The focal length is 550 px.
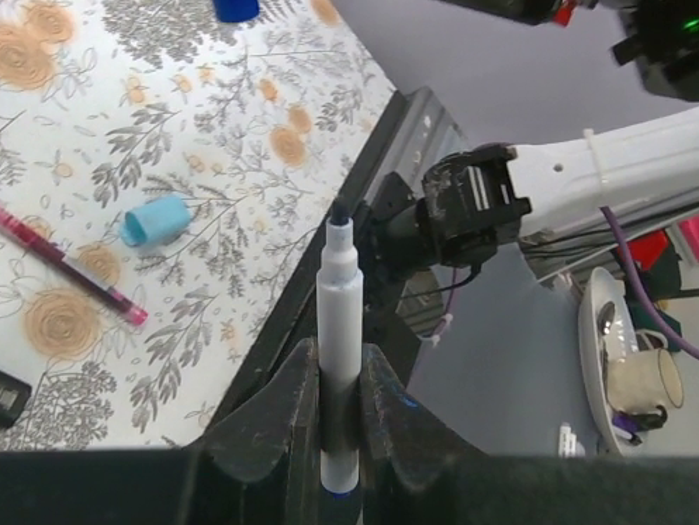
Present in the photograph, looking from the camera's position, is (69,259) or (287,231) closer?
(69,259)

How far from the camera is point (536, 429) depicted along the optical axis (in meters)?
0.655

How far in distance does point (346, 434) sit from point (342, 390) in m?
0.011

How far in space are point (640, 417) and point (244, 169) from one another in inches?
27.55

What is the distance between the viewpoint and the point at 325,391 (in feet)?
0.397

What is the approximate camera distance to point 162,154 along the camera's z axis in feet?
1.299

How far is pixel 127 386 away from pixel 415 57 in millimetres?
551

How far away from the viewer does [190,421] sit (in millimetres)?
341

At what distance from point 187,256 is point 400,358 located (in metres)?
0.225

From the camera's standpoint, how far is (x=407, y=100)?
710 millimetres

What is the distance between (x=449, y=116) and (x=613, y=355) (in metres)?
0.455

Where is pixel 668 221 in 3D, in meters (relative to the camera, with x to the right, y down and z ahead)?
(0.407, -0.052, 0.703)

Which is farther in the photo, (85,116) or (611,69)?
(611,69)

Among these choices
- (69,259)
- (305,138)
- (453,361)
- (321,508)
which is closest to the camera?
(69,259)

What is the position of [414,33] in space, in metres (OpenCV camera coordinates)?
(0.079, -0.280, 0.684)

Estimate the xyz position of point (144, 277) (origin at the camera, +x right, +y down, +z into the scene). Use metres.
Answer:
(-0.132, 0.010, 0.352)

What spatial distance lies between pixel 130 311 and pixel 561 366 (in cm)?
61.6

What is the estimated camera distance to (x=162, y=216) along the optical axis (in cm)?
35.7

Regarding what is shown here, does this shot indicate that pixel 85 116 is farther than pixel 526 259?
No

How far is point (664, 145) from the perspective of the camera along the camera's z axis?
1.372 ft

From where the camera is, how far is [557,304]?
32.36 inches

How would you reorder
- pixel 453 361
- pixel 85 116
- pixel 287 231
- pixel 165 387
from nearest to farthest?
pixel 165 387, pixel 85 116, pixel 287 231, pixel 453 361

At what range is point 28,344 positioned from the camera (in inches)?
11.40
